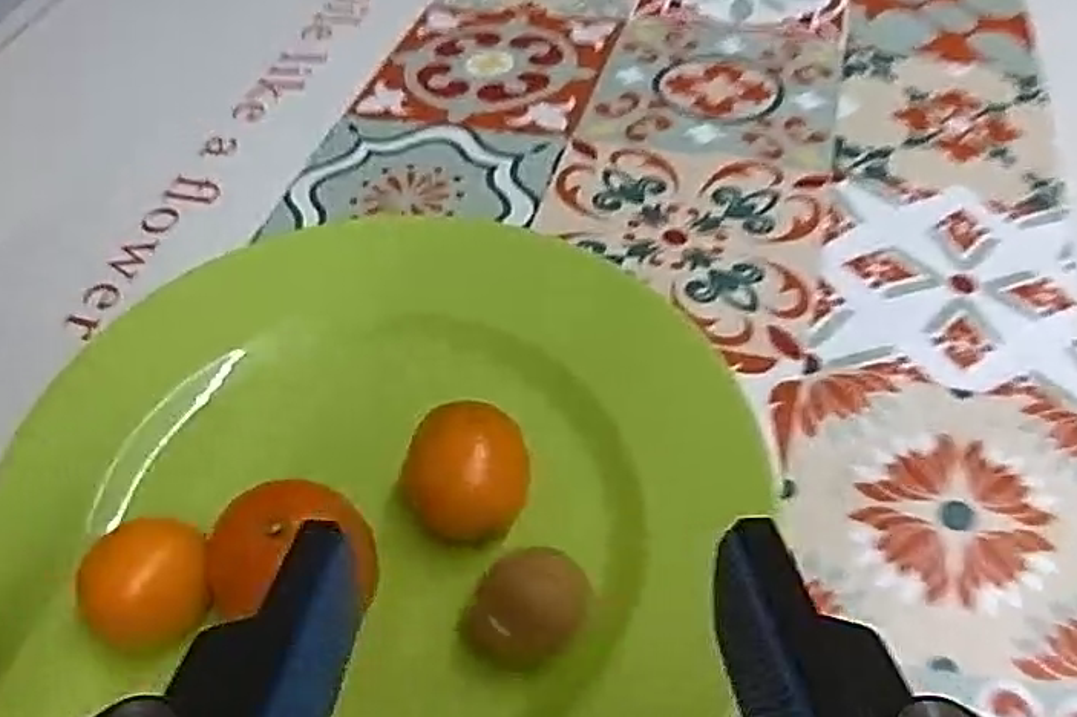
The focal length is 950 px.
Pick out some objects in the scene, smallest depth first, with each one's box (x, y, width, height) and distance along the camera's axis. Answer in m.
orange fruit: [74, 518, 136, 133], 0.201 m
brown round fruit: [460, 547, 133, 123], 0.205 m
orange fruit: [207, 478, 170, 141], 0.207 m
orange fruit: [398, 401, 132, 143], 0.225 m

